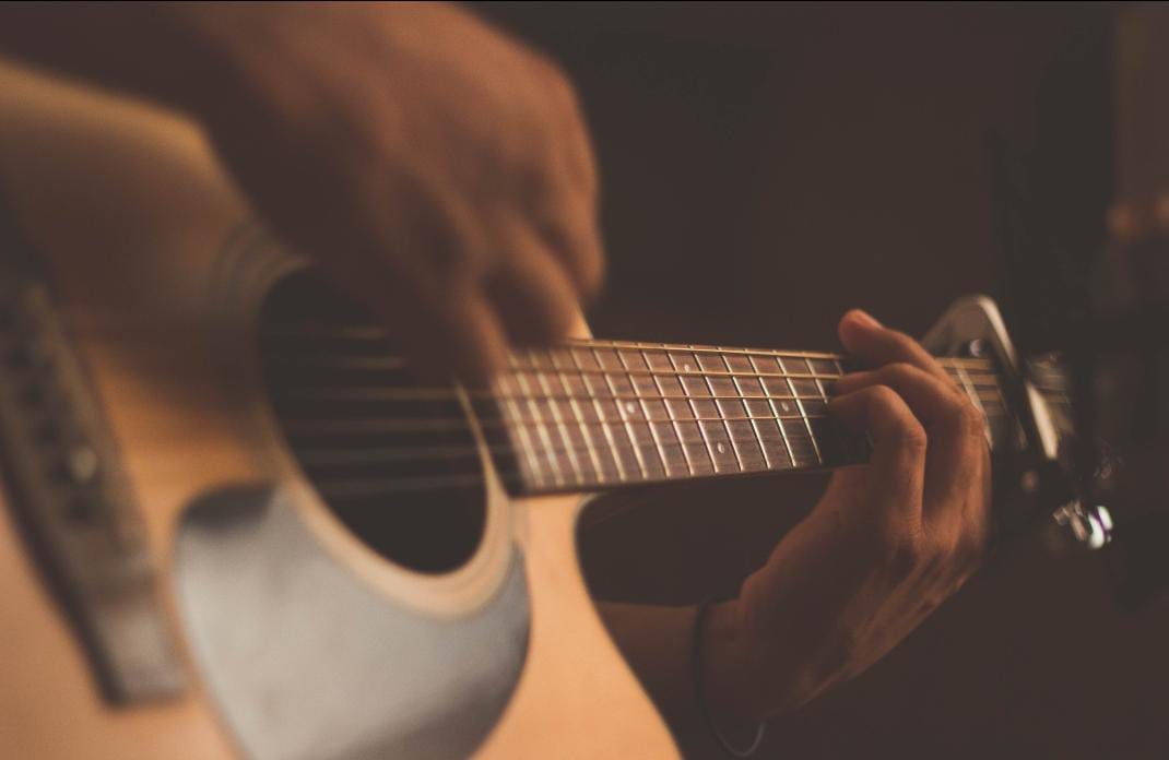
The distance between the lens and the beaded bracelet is 512 millimetres.
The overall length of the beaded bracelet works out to 63 millimetres.
